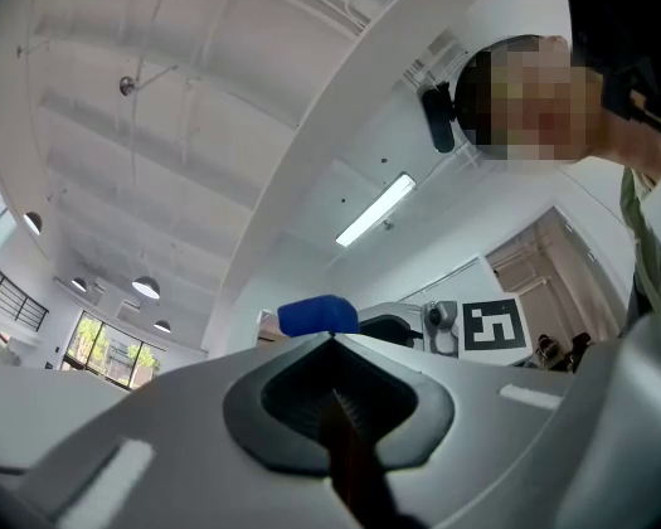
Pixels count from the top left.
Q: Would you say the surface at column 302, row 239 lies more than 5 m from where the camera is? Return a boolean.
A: false
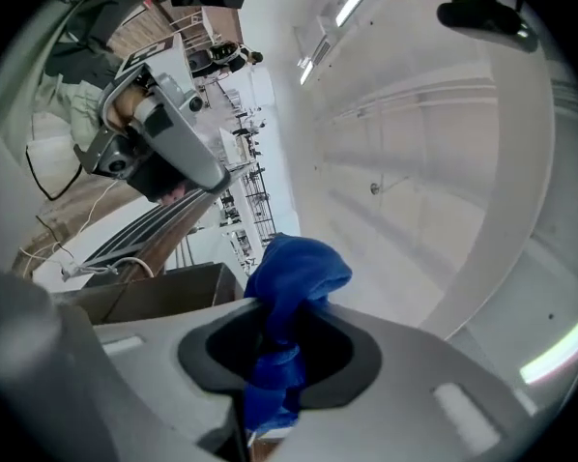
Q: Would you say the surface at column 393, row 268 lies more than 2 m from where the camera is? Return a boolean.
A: true
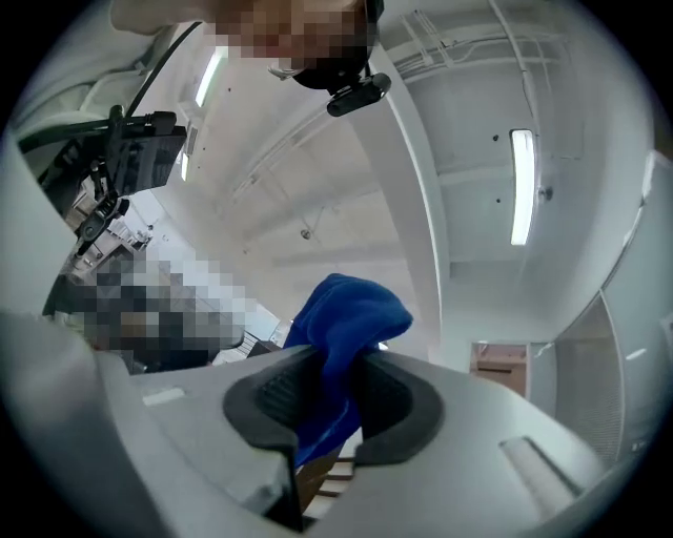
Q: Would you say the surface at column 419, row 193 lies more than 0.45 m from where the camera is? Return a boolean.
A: true
